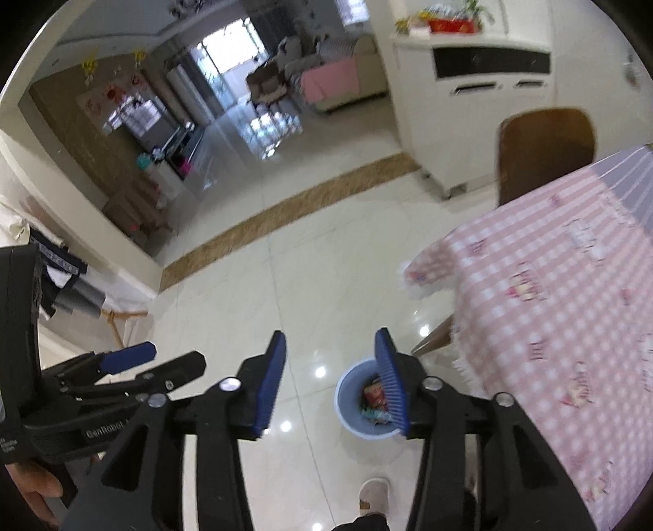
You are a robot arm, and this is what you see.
### Is it the surface at (380, 469) or the surface at (167, 192) that's closer to the camera?
the surface at (380, 469)

### Is it the surface at (309, 112) or the surface at (230, 73) that's closer to the camera?
the surface at (309, 112)

### Is it the surface at (160, 334) or the surface at (287, 149) that's closer to the camera?
the surface at (160, 334)

### What's the distance to the surface at (333, 58) from the camera position?
7.3 feet

